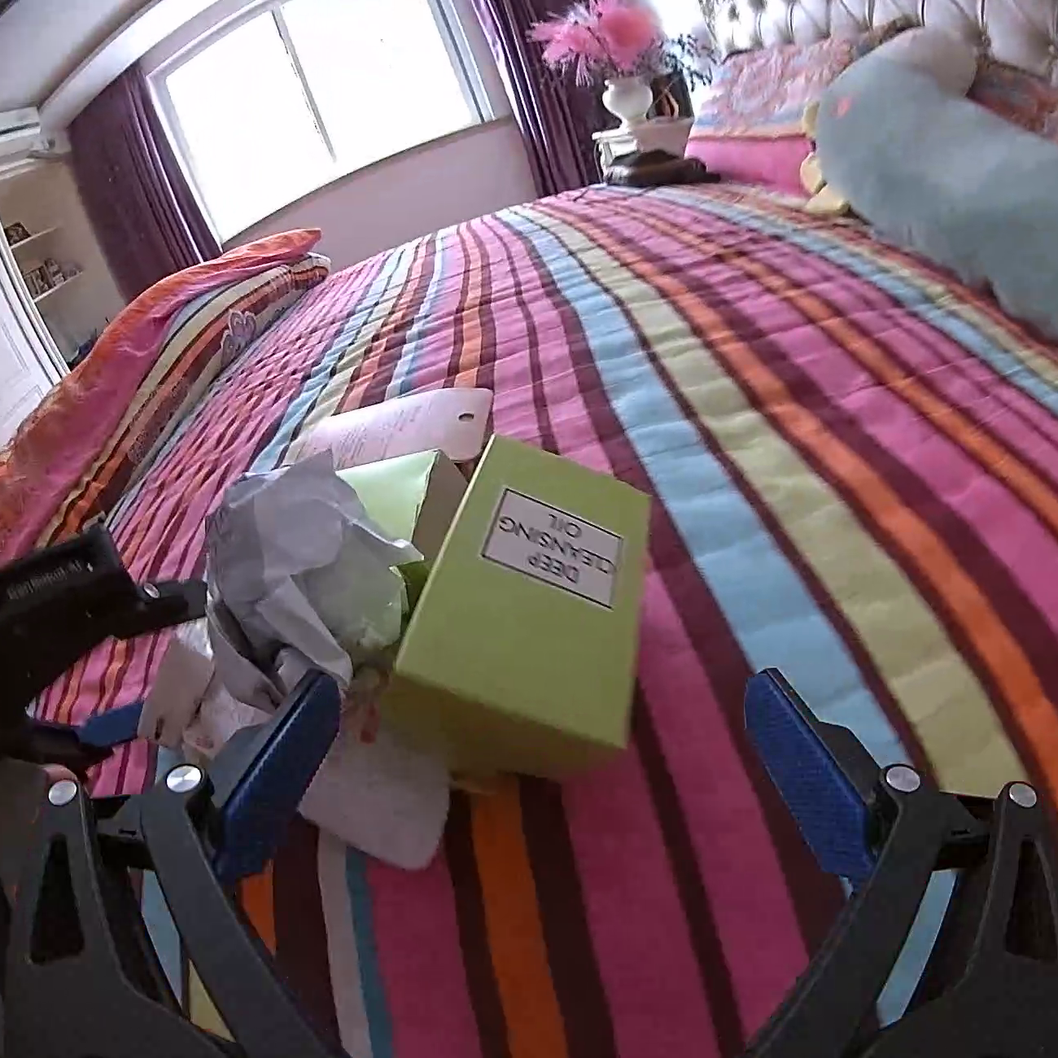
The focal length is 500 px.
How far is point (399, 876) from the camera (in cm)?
12.5
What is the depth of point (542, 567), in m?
0.128
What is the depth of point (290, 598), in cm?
11.4
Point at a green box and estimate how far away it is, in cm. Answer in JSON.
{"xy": [536, 611], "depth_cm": 12.0}
